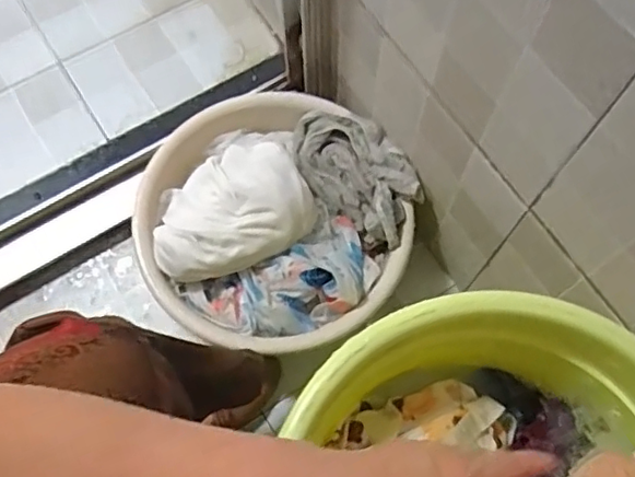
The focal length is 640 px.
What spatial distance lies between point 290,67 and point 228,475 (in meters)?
0.633

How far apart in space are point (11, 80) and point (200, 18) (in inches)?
11.27

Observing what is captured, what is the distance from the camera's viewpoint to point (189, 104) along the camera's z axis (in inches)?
35.58

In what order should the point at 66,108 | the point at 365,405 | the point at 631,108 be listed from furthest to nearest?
the point at 66,108 → the point at 365,405 → the point at 631,108

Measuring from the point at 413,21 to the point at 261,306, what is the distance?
342 millimetres

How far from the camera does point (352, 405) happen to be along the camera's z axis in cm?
56.4

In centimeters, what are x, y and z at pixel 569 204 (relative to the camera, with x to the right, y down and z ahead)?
(20.4, -2.8, 50.6)

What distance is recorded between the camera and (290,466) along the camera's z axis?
33.0 centimetres

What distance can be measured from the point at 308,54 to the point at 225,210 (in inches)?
9.18

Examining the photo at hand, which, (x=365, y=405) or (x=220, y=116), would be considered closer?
(x=365, y=405)

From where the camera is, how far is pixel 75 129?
0.872m

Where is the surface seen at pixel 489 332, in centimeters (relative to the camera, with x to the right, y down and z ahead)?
(14.2, 7.7, 52.0)

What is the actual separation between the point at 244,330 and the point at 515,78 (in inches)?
16.00

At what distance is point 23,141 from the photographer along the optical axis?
2.899 ft

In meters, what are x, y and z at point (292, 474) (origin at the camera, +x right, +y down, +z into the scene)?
(-0.013, 0.120, 0.326)

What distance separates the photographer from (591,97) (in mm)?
413

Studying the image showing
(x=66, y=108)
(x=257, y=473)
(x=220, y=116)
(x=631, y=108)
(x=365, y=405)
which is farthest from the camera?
(x=66, y=108)

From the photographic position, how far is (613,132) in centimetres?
41.6

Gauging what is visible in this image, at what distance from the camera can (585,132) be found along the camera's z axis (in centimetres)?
44.1

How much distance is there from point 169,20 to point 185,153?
11.06 inches

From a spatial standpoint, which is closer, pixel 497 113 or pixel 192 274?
pixel 497 113

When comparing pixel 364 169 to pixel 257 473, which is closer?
pixel 257 473

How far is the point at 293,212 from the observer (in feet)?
2.301
